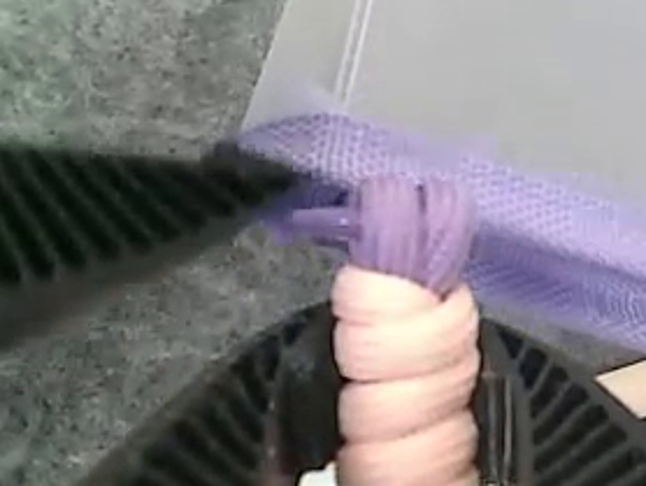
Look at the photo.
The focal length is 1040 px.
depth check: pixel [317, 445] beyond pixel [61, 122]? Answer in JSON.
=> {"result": false}
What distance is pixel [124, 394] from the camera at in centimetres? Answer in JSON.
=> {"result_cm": 23.3}
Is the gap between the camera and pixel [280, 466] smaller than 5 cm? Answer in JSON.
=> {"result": false}
